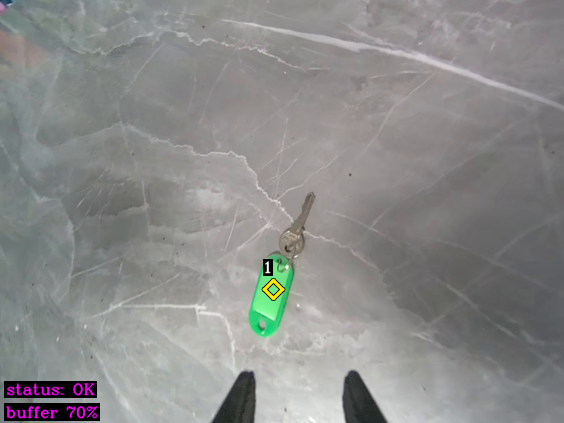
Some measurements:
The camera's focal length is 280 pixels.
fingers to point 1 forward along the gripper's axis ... 3.1 inches
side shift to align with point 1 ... left 0.5 inches
